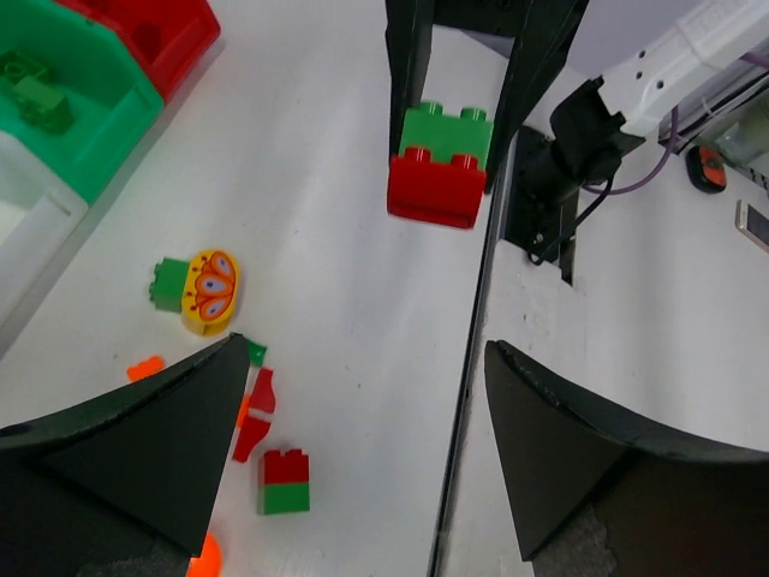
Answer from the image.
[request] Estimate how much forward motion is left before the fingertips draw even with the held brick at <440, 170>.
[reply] 1.9 in
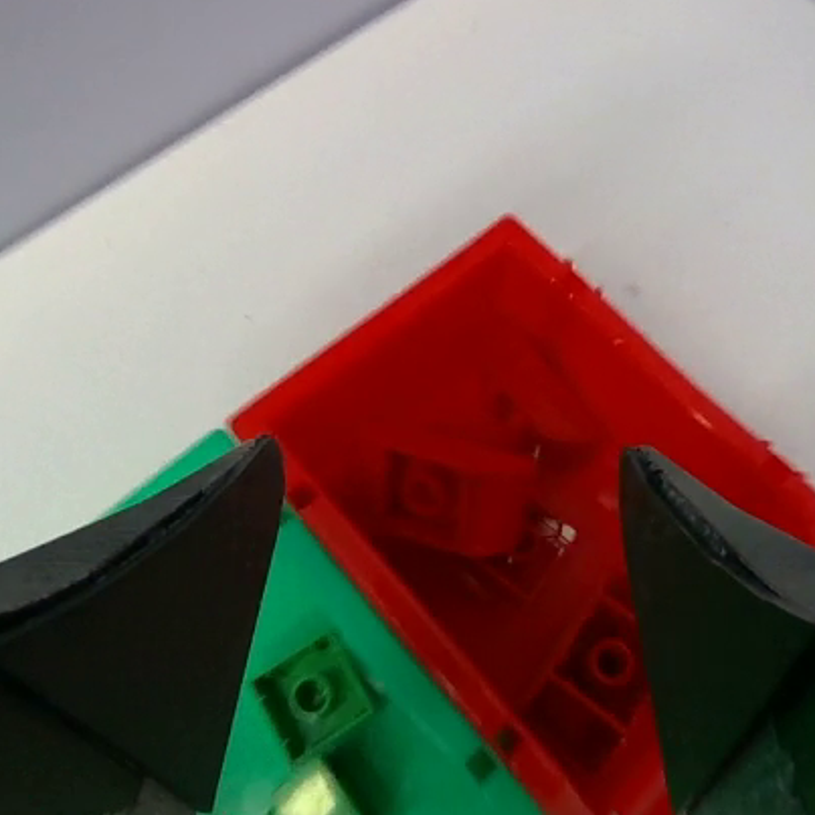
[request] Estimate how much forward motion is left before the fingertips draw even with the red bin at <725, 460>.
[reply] 2.2 in
